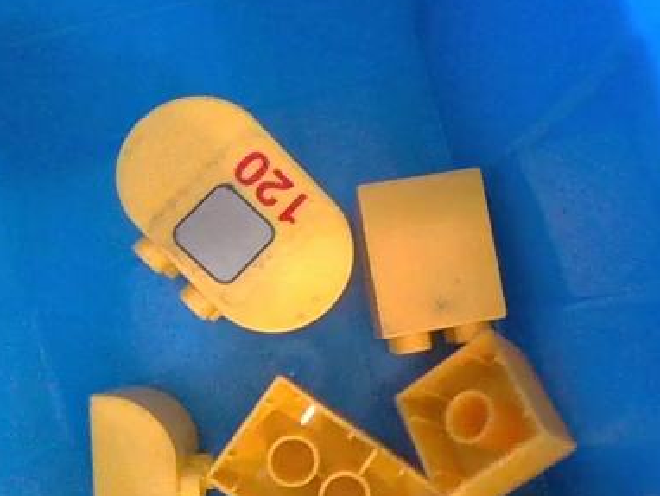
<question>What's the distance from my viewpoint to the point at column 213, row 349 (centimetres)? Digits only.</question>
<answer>19.4</answer>
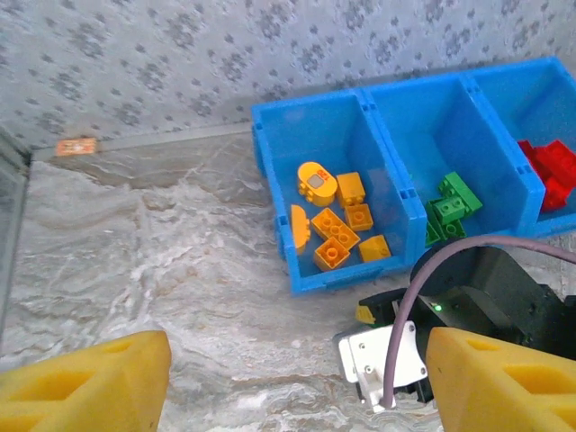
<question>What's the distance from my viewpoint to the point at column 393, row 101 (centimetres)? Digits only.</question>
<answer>49.4</answer>
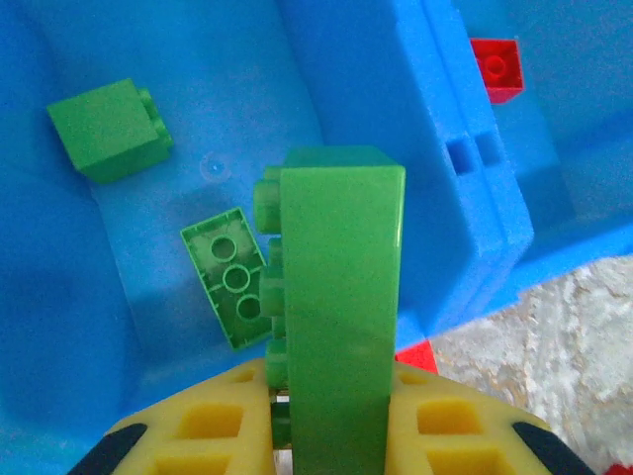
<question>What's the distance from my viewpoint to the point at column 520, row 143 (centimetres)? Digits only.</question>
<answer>25.2</answer>
